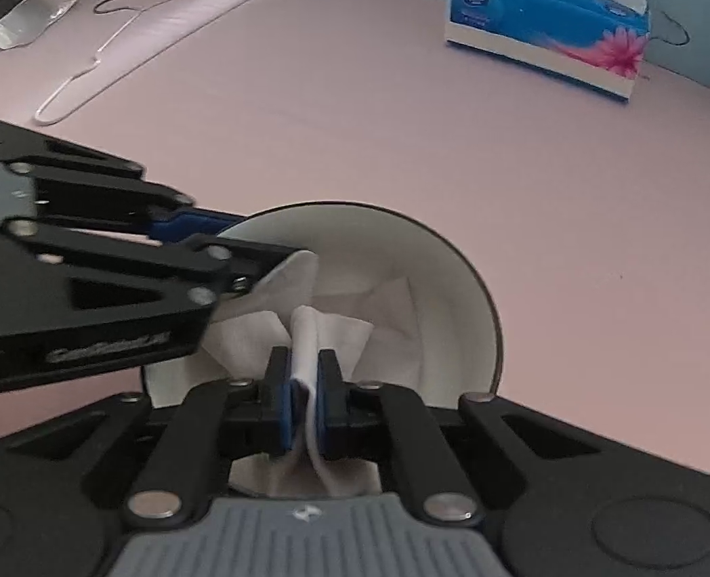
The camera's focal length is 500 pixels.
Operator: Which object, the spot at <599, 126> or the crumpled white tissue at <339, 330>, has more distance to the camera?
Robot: The spot at <599, 126>
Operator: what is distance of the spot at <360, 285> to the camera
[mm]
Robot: Roughly 174 millimeters
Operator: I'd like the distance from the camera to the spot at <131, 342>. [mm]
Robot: Roughly 116 millimeters
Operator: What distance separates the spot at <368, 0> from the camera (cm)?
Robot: Roughly 43.2 centimeters
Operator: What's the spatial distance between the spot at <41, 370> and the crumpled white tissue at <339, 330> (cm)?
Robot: Roughly 8.5 centimeters
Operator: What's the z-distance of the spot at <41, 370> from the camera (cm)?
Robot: Roughly 9.8 centimeters
